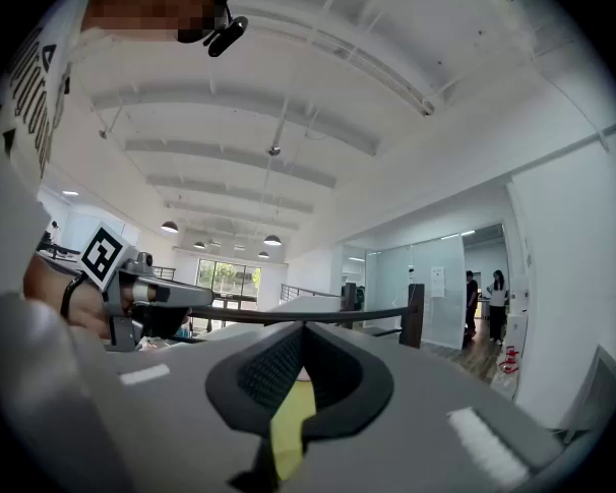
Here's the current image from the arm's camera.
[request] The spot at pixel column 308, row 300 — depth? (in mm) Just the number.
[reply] 2636
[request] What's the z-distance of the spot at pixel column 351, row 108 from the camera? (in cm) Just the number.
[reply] 187.7
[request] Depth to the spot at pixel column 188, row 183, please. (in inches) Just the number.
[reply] 152.4
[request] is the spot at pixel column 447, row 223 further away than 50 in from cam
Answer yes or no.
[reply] Yes.
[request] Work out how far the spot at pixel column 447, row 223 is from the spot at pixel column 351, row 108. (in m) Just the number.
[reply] 3.092
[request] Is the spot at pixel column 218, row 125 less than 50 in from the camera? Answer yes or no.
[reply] No.
